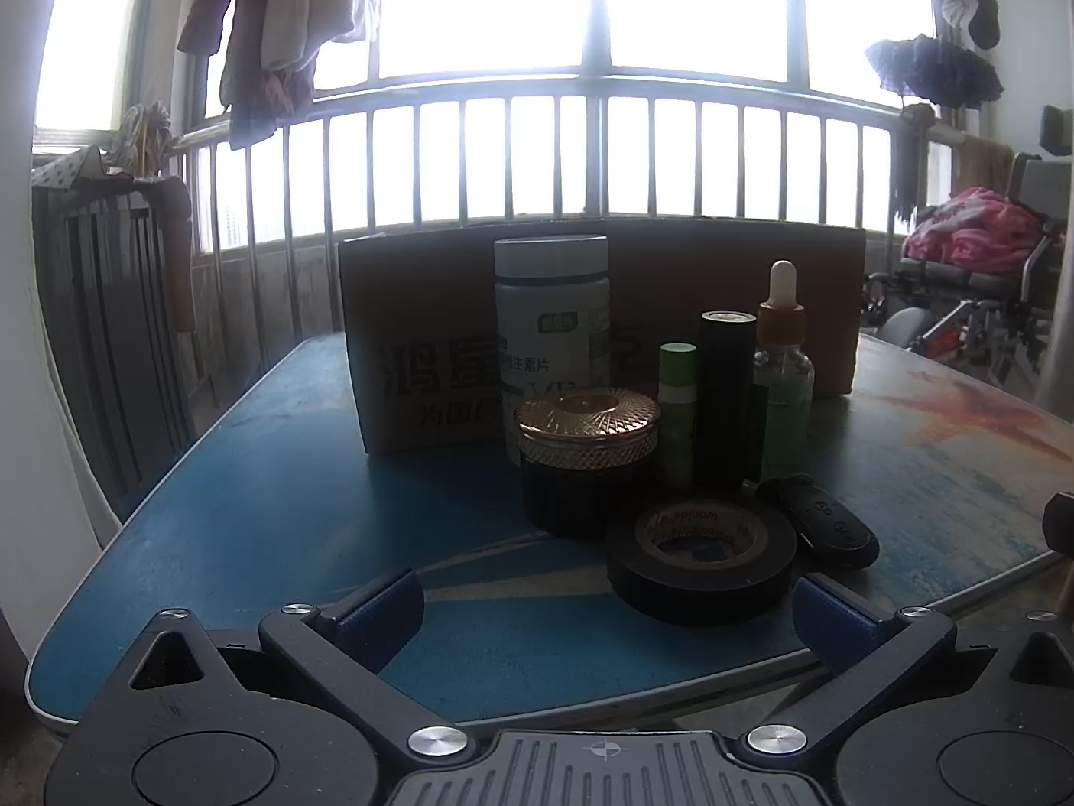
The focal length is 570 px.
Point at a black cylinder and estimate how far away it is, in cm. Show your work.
Position in the image: (726, 396)
Endpoints: (697, 398), (749, 400)
Size in pixels = √((749 - 697)² + (400 - 398)²) = 52 px
True size ≈ 2.1 cm
Depth = focal length · true size / size in pixels = 570 · 2.1 / 52 = 23.0 cm
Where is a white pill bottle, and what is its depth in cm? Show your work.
Position in the image: (550, 310)
Endpoints: (498, 352), (609, 346)
Size in pixels = √((609 - 498)² + (352 - 346)²) = 111 px
True size ≈ 5.1 cm
Depth = focal length · true size / size in pixels = 570 · 5.1 / 111 = 26.2 cm
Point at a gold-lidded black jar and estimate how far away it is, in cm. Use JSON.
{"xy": [584, 460], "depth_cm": 21.0}
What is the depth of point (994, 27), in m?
1.210
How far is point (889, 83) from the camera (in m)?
1.407
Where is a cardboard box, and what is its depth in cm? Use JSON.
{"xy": [424, 334], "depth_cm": 27.6}
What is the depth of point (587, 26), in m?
1.649
